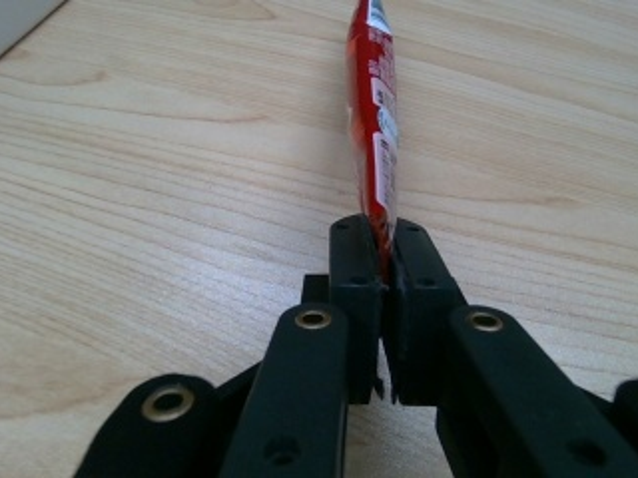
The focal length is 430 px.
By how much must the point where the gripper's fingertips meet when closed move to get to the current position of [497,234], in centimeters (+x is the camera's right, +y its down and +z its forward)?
(4.5, -0.8, 2.8)

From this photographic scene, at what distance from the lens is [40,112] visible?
6.14 inches

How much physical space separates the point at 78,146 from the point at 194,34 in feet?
0.23

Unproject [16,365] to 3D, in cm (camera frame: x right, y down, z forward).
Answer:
(-7.5, 3.2, 11.1)

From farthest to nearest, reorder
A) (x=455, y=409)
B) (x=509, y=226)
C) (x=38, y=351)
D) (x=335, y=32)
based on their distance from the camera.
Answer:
(x=335, y=32), (x=509, y=226), (x=38, y=351), (x=455, y=409)

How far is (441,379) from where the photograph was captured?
78 mm

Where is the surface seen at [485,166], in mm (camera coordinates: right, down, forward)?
(61, -26, 155)

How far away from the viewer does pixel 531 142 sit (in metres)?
0.16

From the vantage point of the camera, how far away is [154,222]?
13.5 centimetres

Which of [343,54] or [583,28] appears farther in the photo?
[583,28]

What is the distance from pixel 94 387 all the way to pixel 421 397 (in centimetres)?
8.0

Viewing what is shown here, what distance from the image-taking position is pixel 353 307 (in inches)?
3.14

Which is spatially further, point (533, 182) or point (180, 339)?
point (533, 182)

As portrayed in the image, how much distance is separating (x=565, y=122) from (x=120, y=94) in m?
0.17

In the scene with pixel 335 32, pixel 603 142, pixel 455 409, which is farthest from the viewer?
pixel 335 32

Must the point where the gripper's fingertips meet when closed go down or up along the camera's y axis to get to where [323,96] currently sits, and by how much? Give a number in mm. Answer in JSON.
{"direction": "up", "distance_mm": 62}

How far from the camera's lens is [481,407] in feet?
0.20

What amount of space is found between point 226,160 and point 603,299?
0.423ft

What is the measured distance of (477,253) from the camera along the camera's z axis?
0.14 metres

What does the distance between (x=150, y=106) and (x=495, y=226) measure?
129 millimetres

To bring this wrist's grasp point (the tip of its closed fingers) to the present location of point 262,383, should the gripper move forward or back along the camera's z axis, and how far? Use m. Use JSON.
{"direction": "back", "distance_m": 0.053}

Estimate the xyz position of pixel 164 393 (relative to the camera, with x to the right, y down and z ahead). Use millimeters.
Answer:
(-21, 21, 59)

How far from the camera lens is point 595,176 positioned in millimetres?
155

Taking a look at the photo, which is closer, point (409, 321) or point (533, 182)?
point (409, 321)

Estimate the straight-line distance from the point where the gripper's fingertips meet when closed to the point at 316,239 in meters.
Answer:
0.03

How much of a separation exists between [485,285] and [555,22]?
15.8 cm

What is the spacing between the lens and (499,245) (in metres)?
0.14
